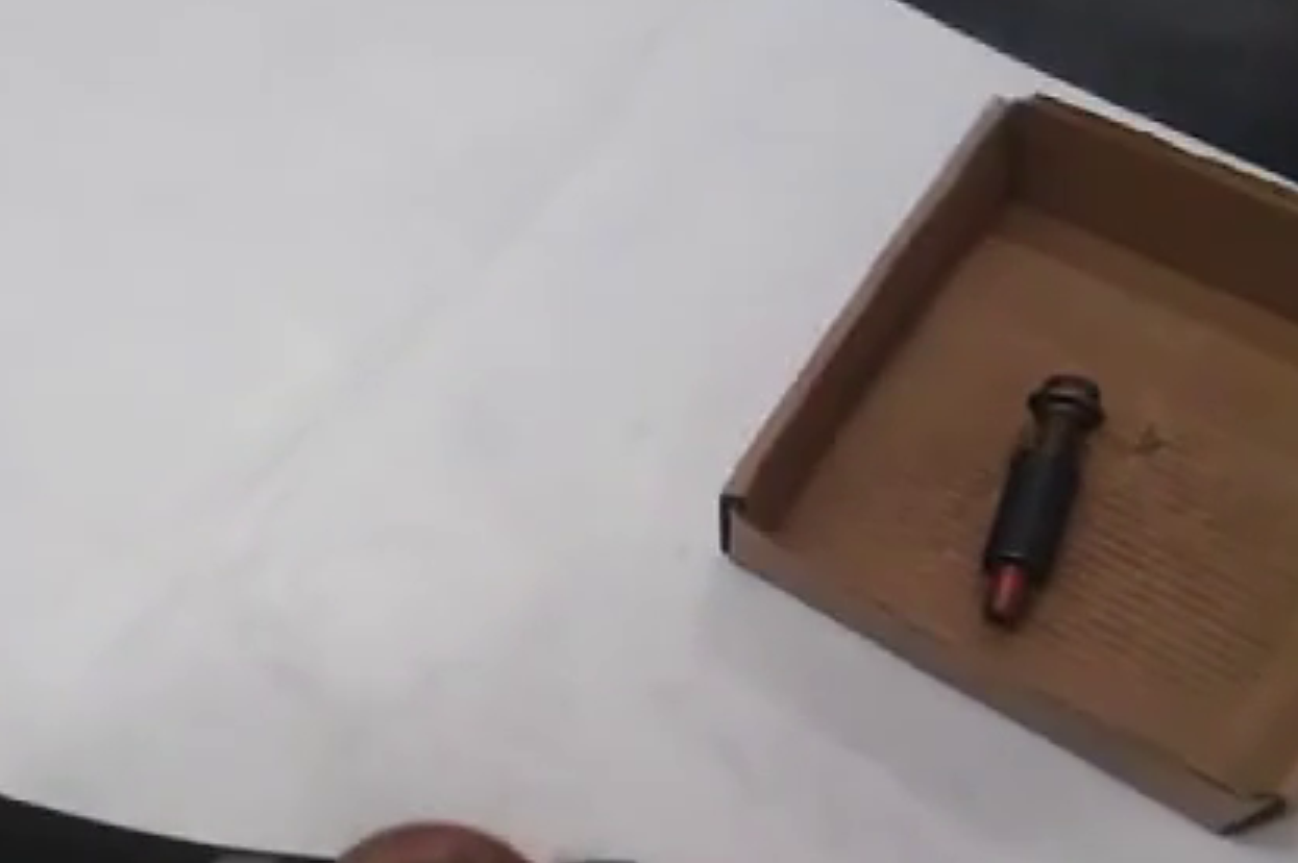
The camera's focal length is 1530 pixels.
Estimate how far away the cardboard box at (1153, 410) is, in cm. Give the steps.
True span ≈ 16.3 cm
Endpoints: (989, 705), (1278, 186)
Span in the image = √((1278 - 989)² + (705 - 186)²) = 594 px
Depth = focal length × true span / span in the image = 1530 × 16.3 / 594 = 42.0 cm
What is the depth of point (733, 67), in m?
0.506
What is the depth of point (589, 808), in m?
0.418
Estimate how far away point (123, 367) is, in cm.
49.5
